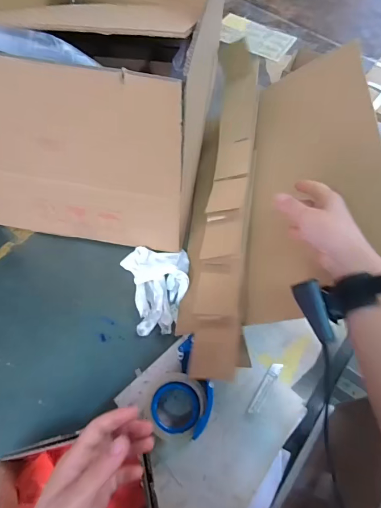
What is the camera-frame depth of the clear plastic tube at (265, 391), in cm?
58.1
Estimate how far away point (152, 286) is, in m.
0.625
